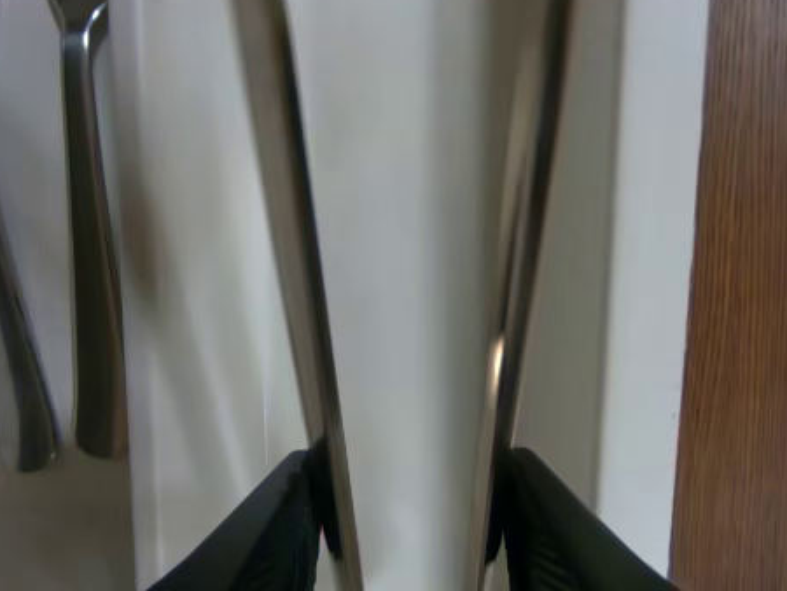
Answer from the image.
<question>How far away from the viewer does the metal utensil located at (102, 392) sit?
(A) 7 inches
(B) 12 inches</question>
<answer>A</answer>
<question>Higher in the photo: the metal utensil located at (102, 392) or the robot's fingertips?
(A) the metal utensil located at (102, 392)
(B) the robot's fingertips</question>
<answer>A</answer>
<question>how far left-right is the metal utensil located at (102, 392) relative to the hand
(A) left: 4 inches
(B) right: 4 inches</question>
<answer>A</answer>
